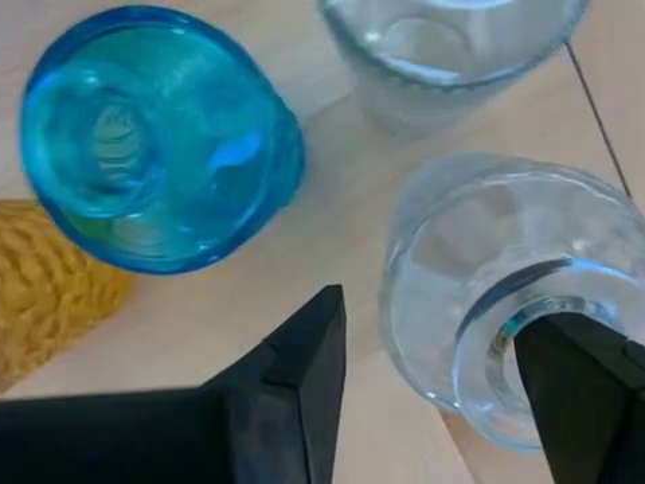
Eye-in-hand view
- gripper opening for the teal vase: 0.06 meters.
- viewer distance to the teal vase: 0.10 meters.
